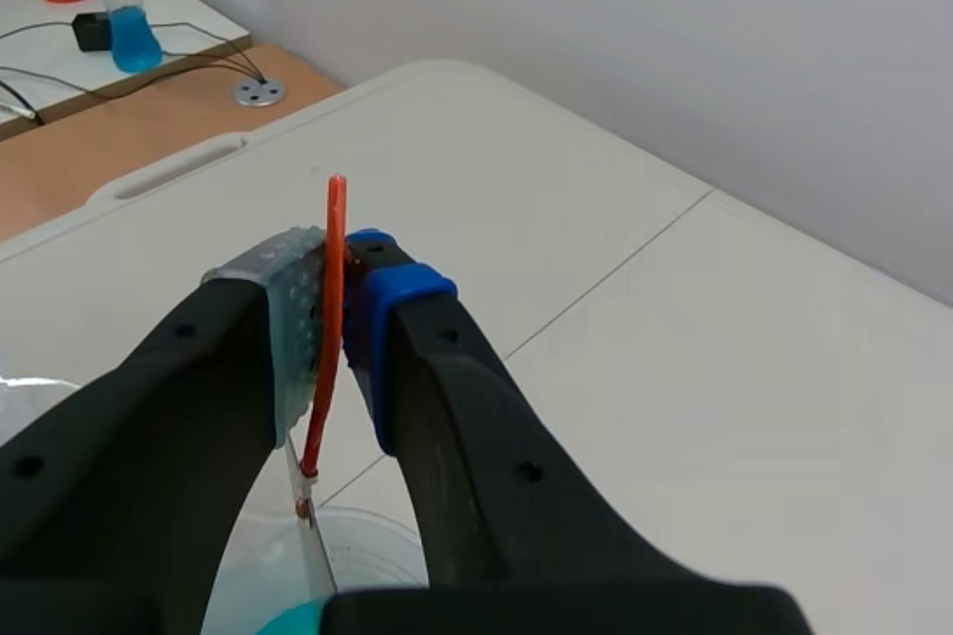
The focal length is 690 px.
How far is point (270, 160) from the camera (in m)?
0.500
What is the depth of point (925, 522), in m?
0.318
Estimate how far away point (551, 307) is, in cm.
41.0
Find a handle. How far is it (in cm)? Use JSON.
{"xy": [212, 149], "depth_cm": 52.5}
